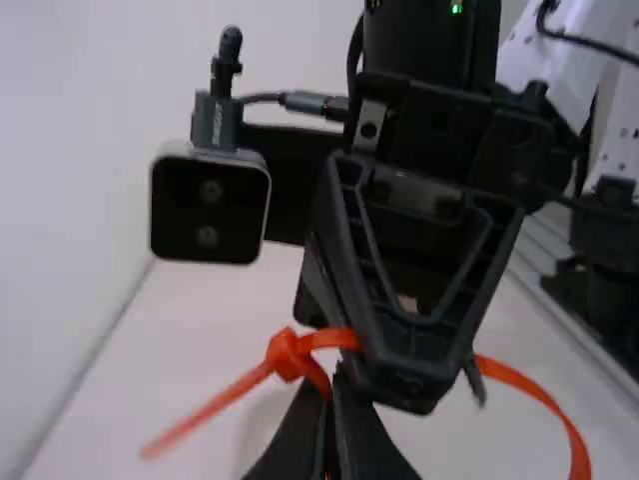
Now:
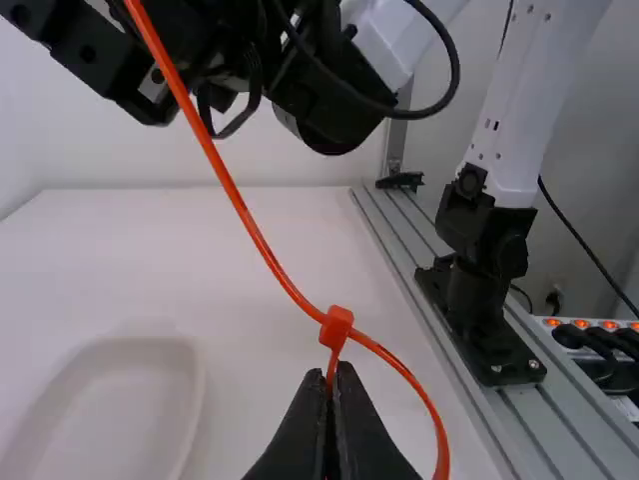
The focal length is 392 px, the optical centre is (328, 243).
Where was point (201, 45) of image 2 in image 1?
moved
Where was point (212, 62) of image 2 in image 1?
moved
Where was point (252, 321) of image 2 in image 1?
hidden
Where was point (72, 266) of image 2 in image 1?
[208, 326]
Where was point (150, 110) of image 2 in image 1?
moved
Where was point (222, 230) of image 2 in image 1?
hidden
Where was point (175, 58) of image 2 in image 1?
moved
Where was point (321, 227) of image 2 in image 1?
hidden
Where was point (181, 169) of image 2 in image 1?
hidden
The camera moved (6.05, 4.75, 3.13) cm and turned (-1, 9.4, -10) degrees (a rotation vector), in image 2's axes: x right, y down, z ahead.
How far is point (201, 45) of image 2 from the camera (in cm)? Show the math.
Match in image 1: it moved, so can't triangulate
Depth ~ 14.3 cm
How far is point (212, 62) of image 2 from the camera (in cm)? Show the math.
Match in image 1: it moved, so can't triangulate
Depth ~ 16.7 cm
